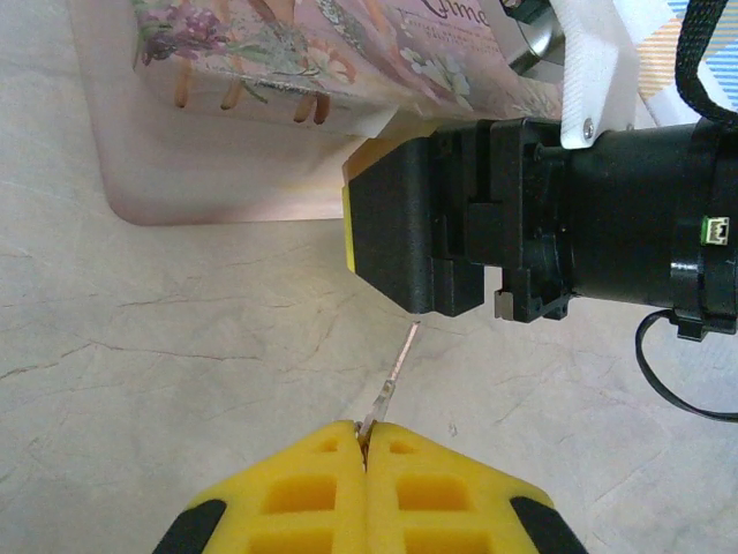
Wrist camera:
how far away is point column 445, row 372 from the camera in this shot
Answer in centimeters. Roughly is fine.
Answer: 24 cm
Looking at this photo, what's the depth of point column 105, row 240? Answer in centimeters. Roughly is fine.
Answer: 17 cm
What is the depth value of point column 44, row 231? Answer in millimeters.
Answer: 161 mm
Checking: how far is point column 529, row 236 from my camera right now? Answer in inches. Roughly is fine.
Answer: 5 in
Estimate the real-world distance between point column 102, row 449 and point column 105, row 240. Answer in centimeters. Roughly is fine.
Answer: 8 cm
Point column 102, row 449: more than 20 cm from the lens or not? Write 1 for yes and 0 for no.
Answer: 0
